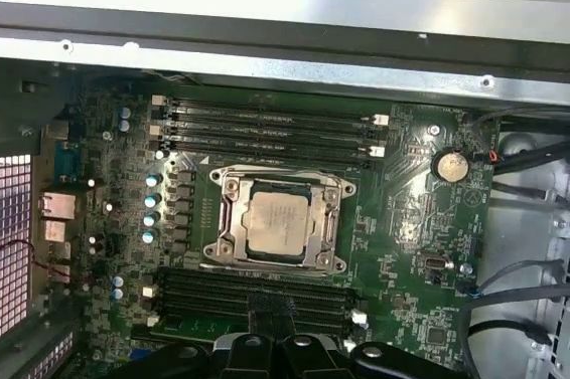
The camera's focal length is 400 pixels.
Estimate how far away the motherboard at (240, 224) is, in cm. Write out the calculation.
Actual size ≈ 29.4 cm
Endpoints: (81, 229), (485, 217)
Size in pixels = √((485 − 81)² + (229 − 217)²) = 404 px
Depth = focal length × actual size ÷ size in pixels = 400 × 29.4 ÷ 404 = 29.1 cm
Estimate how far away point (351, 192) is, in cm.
28.2
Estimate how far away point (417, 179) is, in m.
0.278
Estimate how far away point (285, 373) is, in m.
0.111
